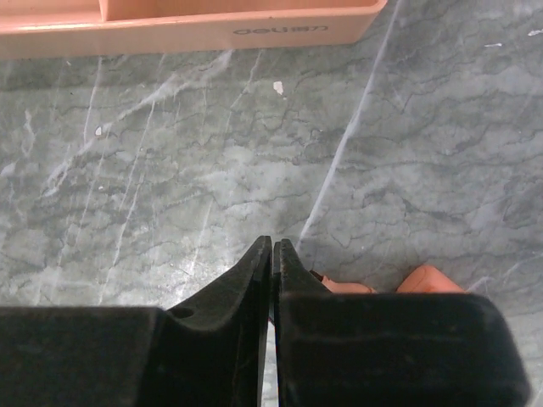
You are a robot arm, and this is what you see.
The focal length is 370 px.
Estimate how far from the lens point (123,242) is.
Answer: 6.7 inches
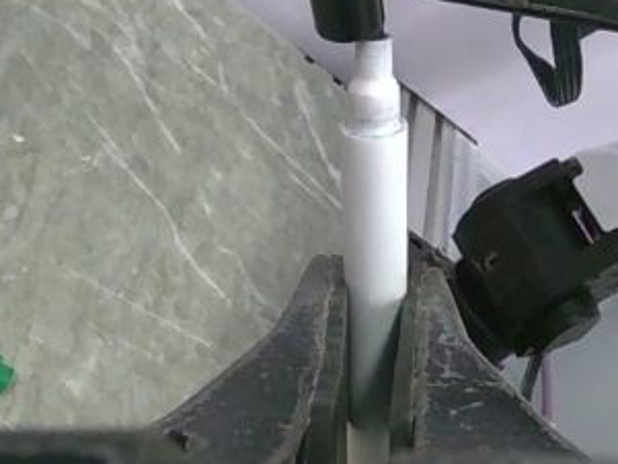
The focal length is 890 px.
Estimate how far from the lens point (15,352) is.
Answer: 15.3 inches
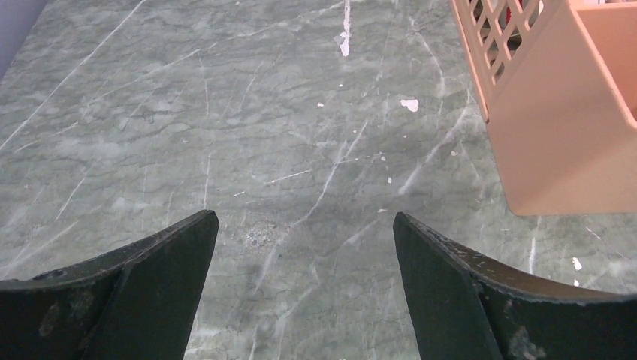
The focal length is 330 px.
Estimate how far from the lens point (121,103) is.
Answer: 9.5 inches
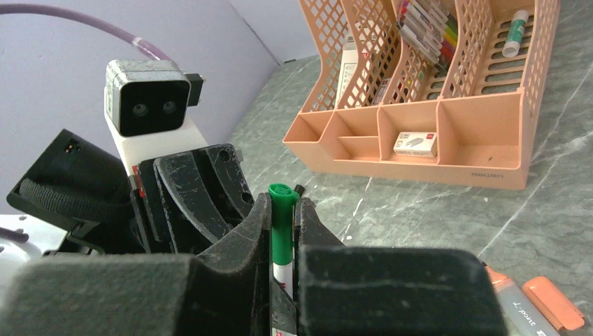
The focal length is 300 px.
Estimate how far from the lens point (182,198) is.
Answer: 6.9 inches
